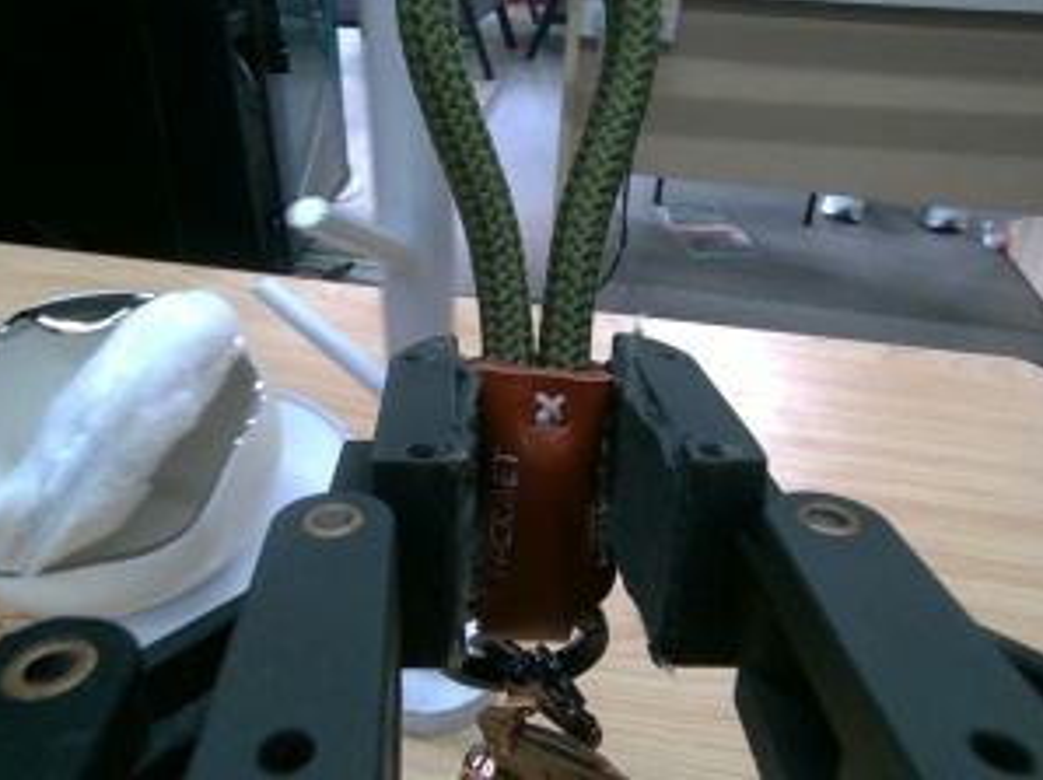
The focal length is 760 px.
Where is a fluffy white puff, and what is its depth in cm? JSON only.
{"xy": [134, 400], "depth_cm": 23.9}
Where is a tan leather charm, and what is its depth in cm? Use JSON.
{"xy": [544, 568], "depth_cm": 9.3}
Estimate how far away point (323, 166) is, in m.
1.964
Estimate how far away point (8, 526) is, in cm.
22.9
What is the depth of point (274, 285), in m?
0.224
